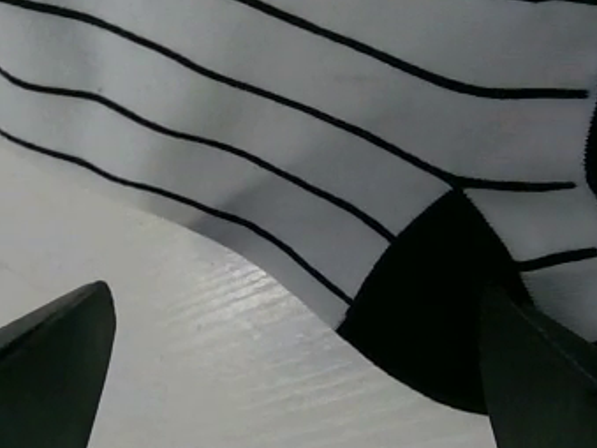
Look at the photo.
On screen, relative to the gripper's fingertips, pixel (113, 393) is lower.
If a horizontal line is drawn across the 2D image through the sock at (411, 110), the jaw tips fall below it.
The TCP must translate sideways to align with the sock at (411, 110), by 0.023 m to the right.
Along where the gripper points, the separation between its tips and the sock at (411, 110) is 0.021 m.
